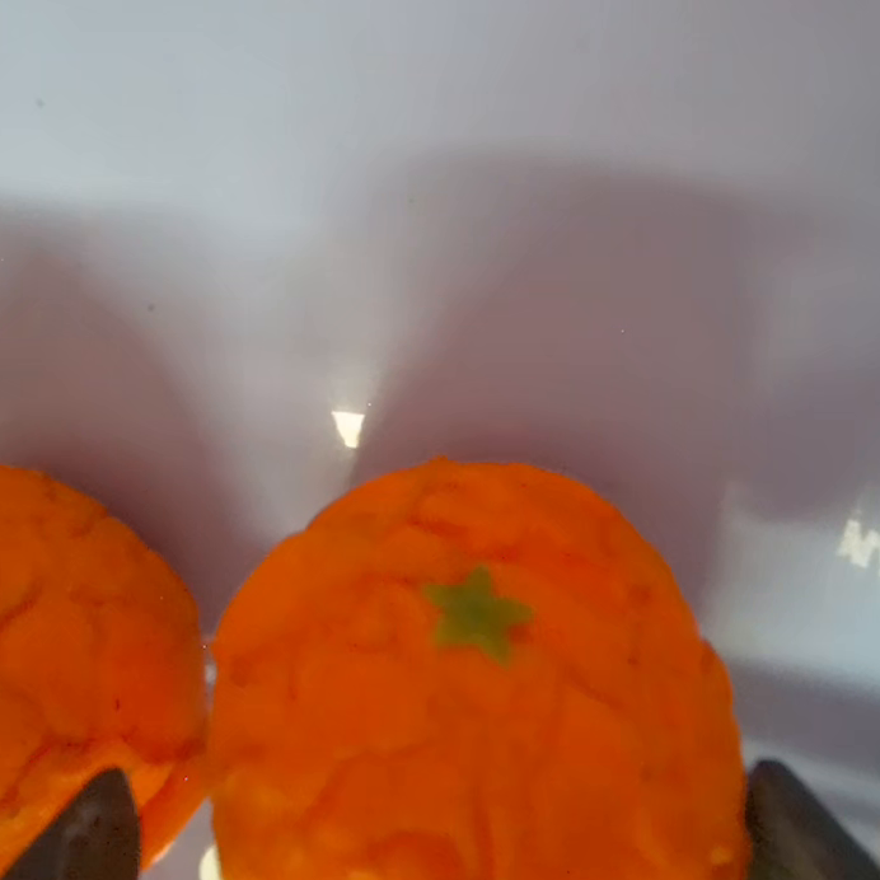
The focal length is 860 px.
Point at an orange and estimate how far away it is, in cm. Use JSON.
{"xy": [476, 749], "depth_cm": 7.6}
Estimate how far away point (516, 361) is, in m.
0.11
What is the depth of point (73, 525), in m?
0.13
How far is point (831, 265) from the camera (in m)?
0.10
